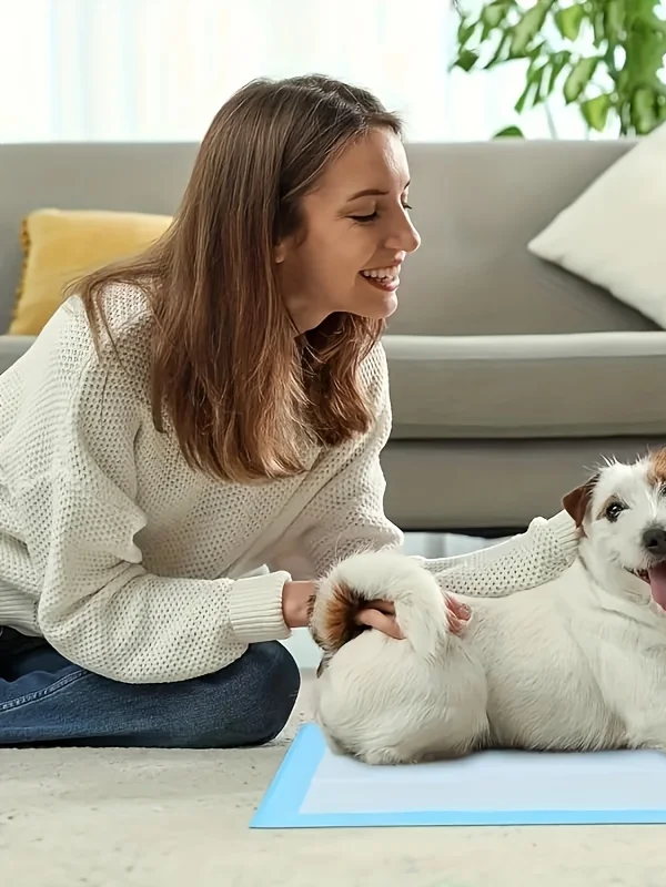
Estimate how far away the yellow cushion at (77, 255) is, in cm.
237.1
